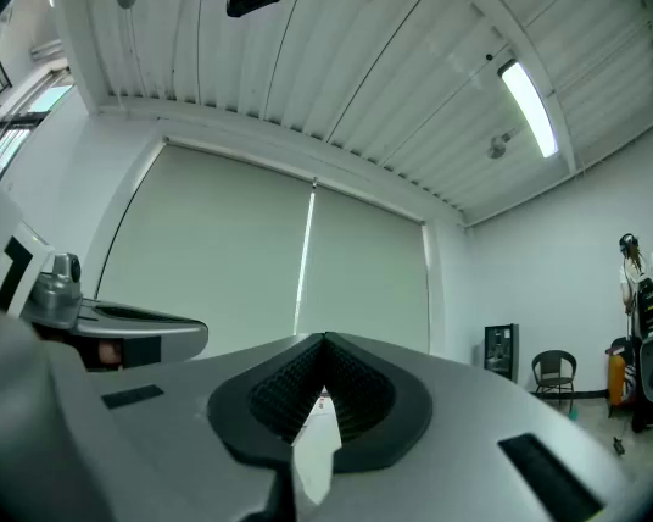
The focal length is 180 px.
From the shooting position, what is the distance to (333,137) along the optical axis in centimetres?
170.8

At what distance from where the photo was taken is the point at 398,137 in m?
1.601

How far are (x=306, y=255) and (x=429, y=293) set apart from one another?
1749 millimetres

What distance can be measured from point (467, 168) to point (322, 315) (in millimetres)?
2437

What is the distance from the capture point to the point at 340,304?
5.711ft

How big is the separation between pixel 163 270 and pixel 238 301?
0.670m

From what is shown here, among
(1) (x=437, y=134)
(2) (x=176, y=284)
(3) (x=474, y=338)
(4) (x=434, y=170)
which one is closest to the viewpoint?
(2) (x=176, y=284)

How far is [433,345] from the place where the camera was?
208.9 cm

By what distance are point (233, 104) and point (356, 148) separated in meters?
1.395

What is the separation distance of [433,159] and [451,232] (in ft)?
4.206

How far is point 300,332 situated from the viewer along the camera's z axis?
1.531 m

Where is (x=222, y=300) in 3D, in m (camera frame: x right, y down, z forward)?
(-0.817, 0.326, 1.329)

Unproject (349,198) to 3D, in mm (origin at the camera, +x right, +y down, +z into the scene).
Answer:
(270, -740, 2079)

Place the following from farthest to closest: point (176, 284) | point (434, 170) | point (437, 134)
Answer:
point (434, 170) > point (437, 134) > point (176, 284)

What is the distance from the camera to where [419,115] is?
4.321ft

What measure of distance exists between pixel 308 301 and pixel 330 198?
1.140 meters

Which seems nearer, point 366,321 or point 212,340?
point 212,340

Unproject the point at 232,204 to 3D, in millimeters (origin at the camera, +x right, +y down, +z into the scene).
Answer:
(-872, -511, 1522)

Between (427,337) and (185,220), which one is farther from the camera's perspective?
(427,337)

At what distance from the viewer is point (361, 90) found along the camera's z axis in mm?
1181

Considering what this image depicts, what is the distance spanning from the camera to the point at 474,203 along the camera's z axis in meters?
2.399

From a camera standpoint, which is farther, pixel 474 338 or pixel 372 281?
pixel 474 338

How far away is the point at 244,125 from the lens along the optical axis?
56.30 inches
